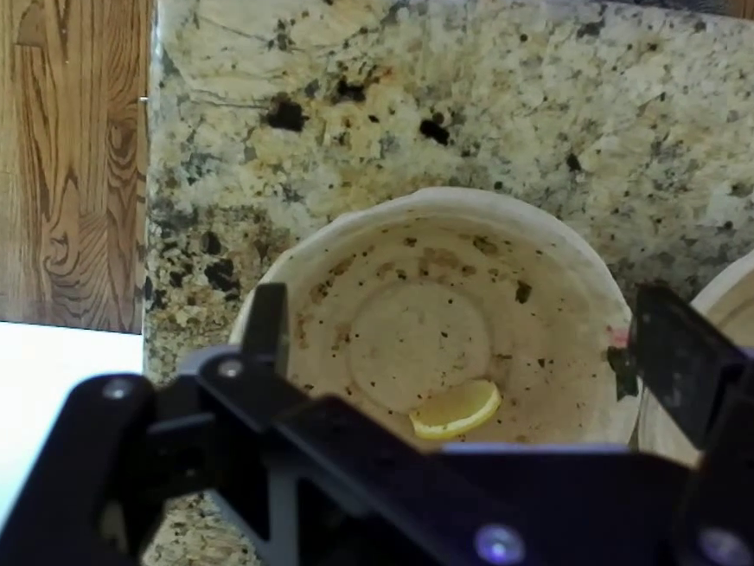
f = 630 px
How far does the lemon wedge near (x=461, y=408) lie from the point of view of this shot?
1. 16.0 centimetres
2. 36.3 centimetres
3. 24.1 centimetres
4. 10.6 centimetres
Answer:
2.
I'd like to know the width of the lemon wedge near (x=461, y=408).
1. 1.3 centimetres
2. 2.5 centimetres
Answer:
2.
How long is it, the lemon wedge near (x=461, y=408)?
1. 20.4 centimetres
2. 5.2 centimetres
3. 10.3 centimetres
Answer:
2.
